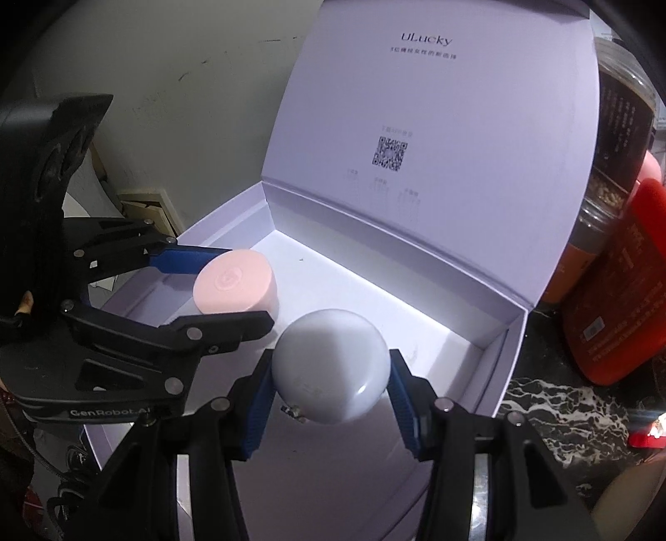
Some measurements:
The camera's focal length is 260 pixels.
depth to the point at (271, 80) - 26.4 centimetres
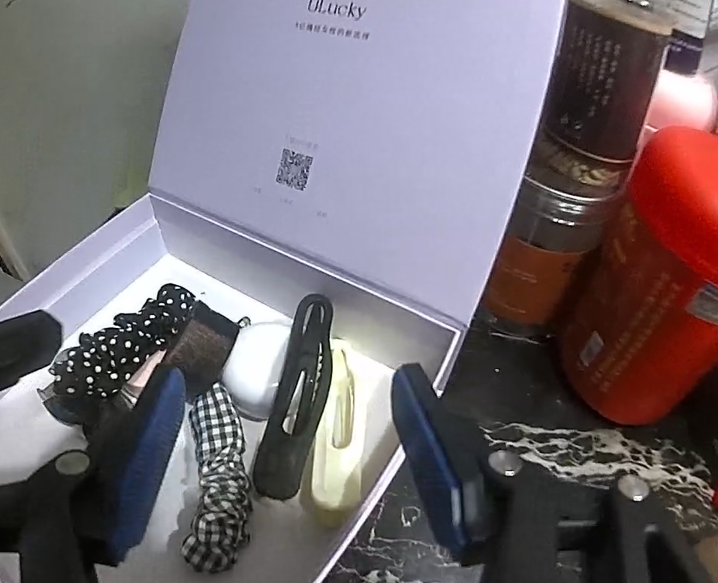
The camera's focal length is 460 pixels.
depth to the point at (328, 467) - 19.4 centimetres
